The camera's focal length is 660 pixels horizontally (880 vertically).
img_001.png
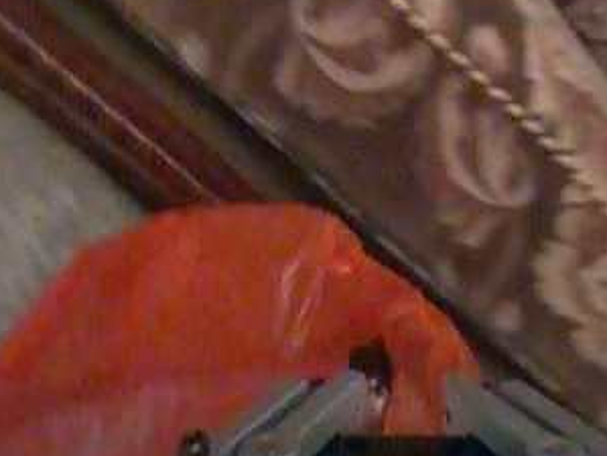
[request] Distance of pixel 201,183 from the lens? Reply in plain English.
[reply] From the lens, pixel 201,183 is about 789mm away.
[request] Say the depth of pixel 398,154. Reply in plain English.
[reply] The photo places pixel 398,154 at a depth of 650mm.
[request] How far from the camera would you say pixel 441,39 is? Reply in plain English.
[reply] As far as I can tell, pixel 441,39 is 612mm from the camera.
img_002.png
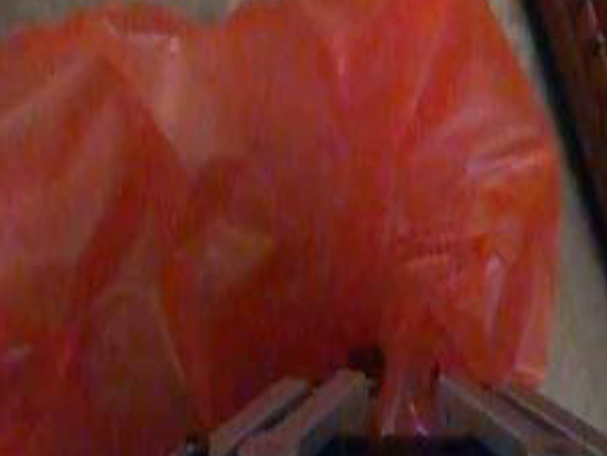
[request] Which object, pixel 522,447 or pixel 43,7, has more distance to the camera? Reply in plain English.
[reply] Between pixel 43,7 and pixel 522,447, the one that lies farther from the camera is pixel 43,7.
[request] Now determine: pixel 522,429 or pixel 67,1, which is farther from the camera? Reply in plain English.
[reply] Of pixel 522,429 and pixel 67,1, the one sitting further away is pixel 67,1.
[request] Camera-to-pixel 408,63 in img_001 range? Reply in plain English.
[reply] The z-distance from the camera to pixel 408,63 in img_001 is 617mm.
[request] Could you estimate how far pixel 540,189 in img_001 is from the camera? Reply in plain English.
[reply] The range from the camera to pixel 540,189 in img_001 is 665mm.
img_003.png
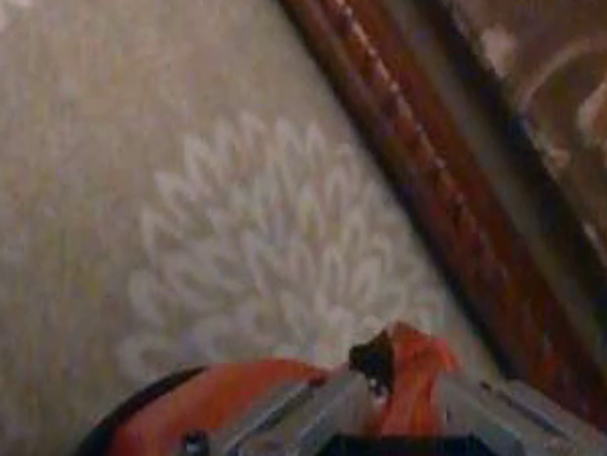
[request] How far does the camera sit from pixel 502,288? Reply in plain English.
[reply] The z-distance from the camera to pixel 502,288 is 760mm.
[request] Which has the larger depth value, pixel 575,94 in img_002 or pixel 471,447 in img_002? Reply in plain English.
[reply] Comparing pixel 575,94 in img_002 with pixel 471,447 in img_002, the object at greater depth is pixel 575,94 in img_002.
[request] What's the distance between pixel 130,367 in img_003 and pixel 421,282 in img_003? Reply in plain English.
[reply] The vector from pixel 130,367 in img_003 to pixel 421,282 in img_003 has a length of 409mm.
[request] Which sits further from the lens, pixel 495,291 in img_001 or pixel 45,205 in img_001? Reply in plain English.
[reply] Of pixel 45,205 in img_001 and pixel 495,291 in img_001, the one farther from the camera is pixel 45,205 in img_001.
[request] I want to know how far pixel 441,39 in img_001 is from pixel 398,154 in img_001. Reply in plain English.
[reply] Pixel 441,39 in img_001 and pixel 398,154 in img_001 sit about 96mm from each other.
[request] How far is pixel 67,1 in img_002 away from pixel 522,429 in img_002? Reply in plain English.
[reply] The actual distance between pixel 67,1 in img_002 and pixel 522,429 in img_002 is close to 425mm.
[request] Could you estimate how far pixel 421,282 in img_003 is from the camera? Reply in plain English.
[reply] The depth of pixel 421,282 in img_003 is 866mm.
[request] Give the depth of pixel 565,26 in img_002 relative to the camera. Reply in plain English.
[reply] The camera sees pixel 565,26 in img_002 at a depth of 640mm.
